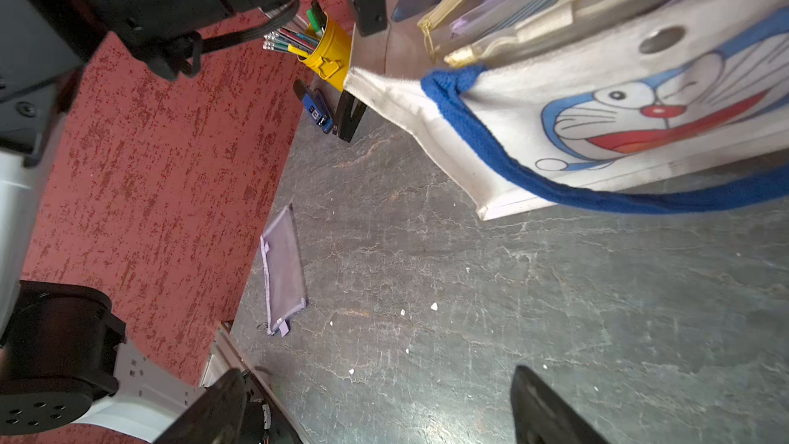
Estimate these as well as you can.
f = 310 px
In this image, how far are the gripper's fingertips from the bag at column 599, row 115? 7.5 inches
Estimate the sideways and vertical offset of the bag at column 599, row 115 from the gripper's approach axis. 5.3 inches to the right, 2.2 inches up
